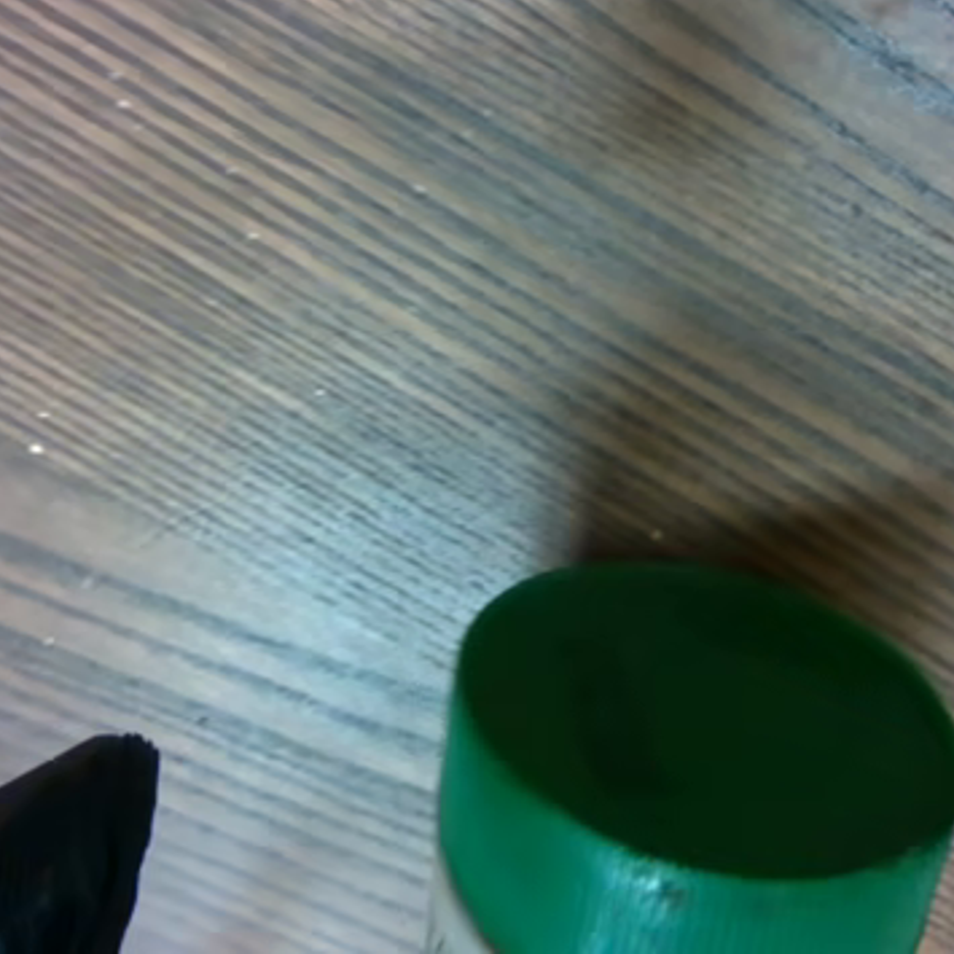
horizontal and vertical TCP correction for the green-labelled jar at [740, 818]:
1.9 cm right / 0.2 cm down.
